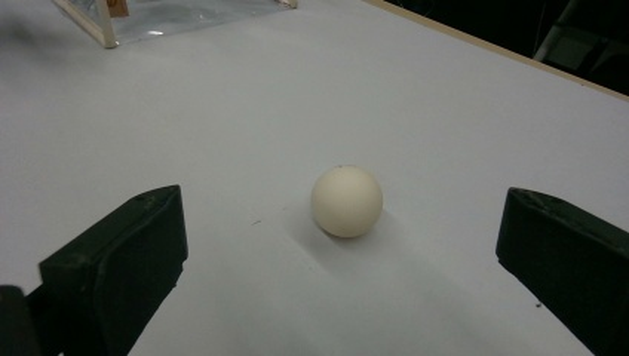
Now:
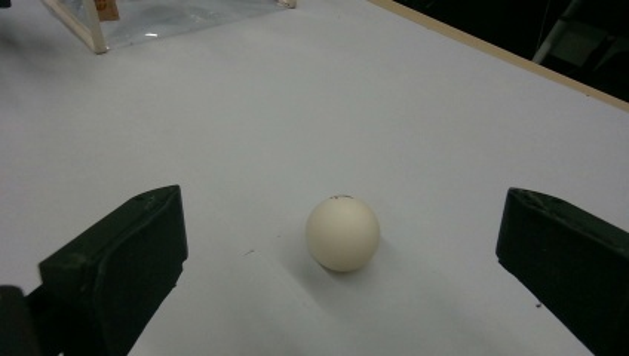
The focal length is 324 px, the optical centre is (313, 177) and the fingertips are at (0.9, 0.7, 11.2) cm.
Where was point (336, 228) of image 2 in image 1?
[341, 197]
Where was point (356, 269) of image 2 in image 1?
[359, 235]
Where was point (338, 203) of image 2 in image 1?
[343, 172]
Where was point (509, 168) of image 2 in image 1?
[510, 154]
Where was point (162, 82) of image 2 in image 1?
[169, 73]
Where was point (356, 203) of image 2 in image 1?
[361, 173]
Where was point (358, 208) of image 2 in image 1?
[362, 178]
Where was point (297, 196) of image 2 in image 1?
[302, 174]
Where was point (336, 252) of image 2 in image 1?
[339, 219]
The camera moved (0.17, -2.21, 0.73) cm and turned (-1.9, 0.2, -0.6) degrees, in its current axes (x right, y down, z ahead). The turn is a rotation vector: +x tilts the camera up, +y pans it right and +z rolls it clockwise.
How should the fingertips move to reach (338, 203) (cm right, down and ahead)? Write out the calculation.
Same point in image 1: (343, 172)
Lens distortion: small
Without the rotation = (343, 172) rotated by (1.9, -0.2, 0.6) degrees = (342, 162)
Parallax in y = 162 − 203 = -41 px
Pixels from centre = 162 − 177 = -15 px
Depth = (focal length × move down − pixels from centre × move ahead) ÷ parallax = (324 × (-2.21) − (-15) × 0.73) ÷ (-41) = (-716.04 − (-10.95)) ÷ (-41) = -705.09 ÷ (-41) = 17.2 cm
Right of the camera = (x − centre x) × depth ÷ focal length = (338 − 313) × 17.2 ÷ 324 = 1.3 cm
Down from the camera = (y − centre y) × depth ÷ focal length = (203 − 177) × 17.2 ÷ 324 = 1.4 cm
Offset = (right, down, depth) − fingertips = (1.3, 1.4, 17.2) − (0.9, 0.7, 11.2) = (0.4, 0.7, 6.0) cm
If I closed now, would that point be between the fingertips? no
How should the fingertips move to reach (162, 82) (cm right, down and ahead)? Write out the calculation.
Same point in image 1: (169, 73)
Lens distortion: small
Without the rotation = (169, 73) rotated by (1.9, -0.2, 0.6) degrees = (167, 59)
Parallax in y = 59 − 82 = -23 px
Pixels from centre = 59 − 177 = -118 px
Depth = (focal length × move down − pixels from centre × move ahead) ÷ parallax = (324 × (-2.21) − (-118) × 0.73) ÷ (-23) = (-716.04 − (-86.14)) ÷ (-23) = -629.9 ÷ (-23) = 27.4 cm
Right of the camera = (x − centre x) × depth ÷ focal length = (162 − 313) × 27.4 ÷ 324 = -12.8 cm
Down from the camera = (y − centre y) × depth ÷ focal length = (82 − 177) × 27.4 ÷ 324 = -8.0 cm
Offset = (right, down, depth) − fingertips = (-12.8, -8.0, 27.4) − (0.9, 0.7, 11.2) = (-13.7, -8.7, 16.2) cm
If I closed now, would that point be between the fingertips? no
